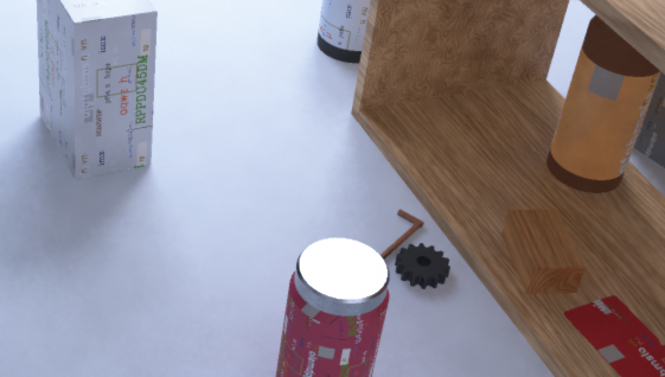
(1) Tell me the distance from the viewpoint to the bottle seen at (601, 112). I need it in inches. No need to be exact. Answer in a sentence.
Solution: Its depth is about 38 inches.
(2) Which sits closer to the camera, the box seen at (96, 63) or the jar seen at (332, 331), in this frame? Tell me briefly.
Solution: Going with the jar.
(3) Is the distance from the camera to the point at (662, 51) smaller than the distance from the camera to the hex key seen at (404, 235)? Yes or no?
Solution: yes
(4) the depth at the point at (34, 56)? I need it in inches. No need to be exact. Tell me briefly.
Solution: About 43 inches from the camera.
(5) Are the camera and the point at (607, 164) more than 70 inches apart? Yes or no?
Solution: no
